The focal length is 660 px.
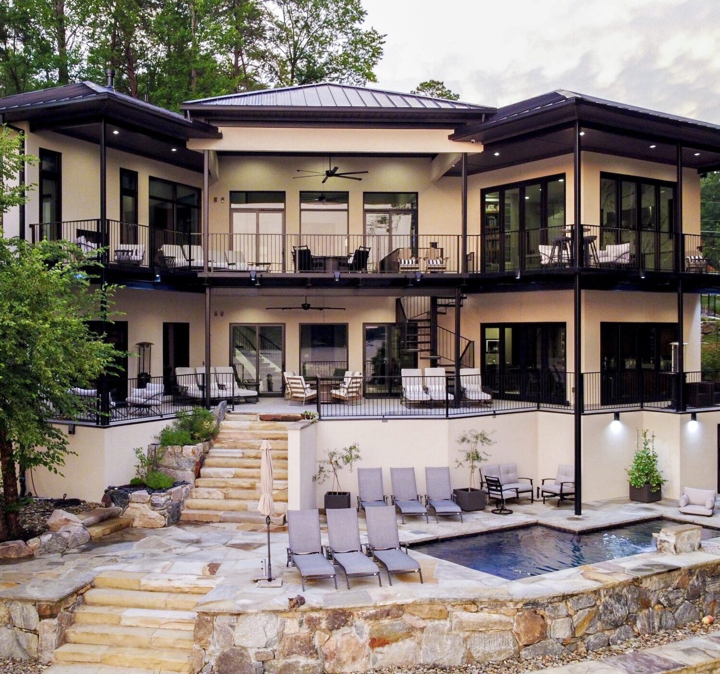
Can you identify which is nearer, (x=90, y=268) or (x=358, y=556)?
(x=358, y=556)

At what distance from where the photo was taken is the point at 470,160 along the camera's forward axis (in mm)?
18609

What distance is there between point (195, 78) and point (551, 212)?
671 inches

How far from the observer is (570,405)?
16.7m

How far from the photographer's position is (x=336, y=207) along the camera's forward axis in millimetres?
20266

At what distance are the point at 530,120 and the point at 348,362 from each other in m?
8.69

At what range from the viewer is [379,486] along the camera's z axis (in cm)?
1420

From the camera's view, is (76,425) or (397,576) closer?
(397,576)

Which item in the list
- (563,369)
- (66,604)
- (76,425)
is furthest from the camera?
(563,369)

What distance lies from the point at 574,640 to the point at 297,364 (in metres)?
12.4

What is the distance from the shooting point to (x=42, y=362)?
10266 millimetres

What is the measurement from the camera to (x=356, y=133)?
56.6 feet

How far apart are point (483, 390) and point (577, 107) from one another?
23.8 feet

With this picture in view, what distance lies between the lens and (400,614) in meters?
8.72

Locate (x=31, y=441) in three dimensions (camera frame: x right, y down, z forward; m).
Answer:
(-5.34, 1.70, 10.67)

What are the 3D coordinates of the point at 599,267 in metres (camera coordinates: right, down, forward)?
(5.90, -1.71, 16.19)

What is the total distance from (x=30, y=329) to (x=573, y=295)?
12510 millimetres

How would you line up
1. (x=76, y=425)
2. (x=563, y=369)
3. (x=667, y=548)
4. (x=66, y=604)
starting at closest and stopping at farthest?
(x=66, y=604) → (x=667, y=548) → (x=76, y=425) → (x=563, y=369)

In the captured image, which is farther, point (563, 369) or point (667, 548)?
point (563, 369)

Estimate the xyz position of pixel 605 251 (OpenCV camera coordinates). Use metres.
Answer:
(6.15, -2.15, 16.47)

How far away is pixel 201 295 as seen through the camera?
20.1 meters

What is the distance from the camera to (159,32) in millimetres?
27344

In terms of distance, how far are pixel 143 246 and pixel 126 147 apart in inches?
125
